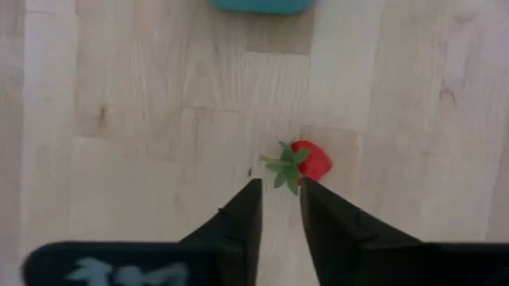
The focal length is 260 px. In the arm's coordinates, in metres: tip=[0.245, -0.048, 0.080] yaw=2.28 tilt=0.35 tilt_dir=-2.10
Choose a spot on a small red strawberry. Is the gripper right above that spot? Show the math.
Small red strawberry: pixel (303, 162)
Going straight down, the gripper lands at: (282, 167)
Gap right in the picture ~ 0.015 m
Gap up in the picture ~ 0.005 m
Picture right, in the arm's axes = (cos(yaw), sin(yaw)) = (cos(2.28), sin(2.28)) = (-0.651, 0.759)
Picture up, in the arm's axes = (-sin(yaw), cos(yaw)) = (-0.759, -0.651)
Move = gap right * picture right + gap up * picture up = 0.015 * (-0.651, 0.759) + 0.005 * (-0.759, -0.651) = (-0.014, 0.008) m
Goal = tip + move = (0.245, -0.048) + (-0.014, 0.008) = (0.231, -0.040) m
Distance to move = sqrt((-0.014)**2 + 0.008**2) = 0.016 m
Lined up (within 0.02 m)? 0.016 < 0.02, so yes
